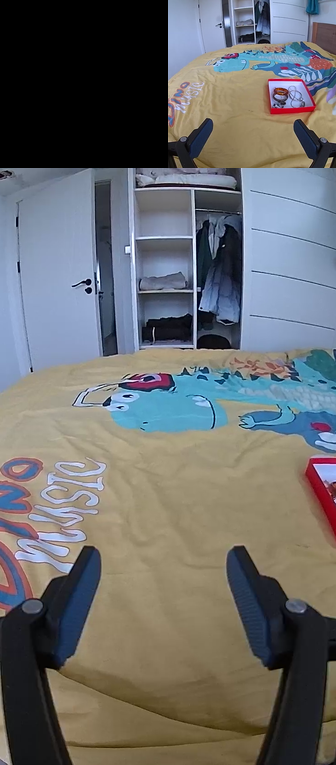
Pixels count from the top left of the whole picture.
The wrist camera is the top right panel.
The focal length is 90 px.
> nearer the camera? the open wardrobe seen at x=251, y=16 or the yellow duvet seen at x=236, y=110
the yellow duvet
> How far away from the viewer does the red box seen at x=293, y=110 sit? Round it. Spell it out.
thirty-five centimetres
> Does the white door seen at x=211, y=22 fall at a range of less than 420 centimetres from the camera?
yes
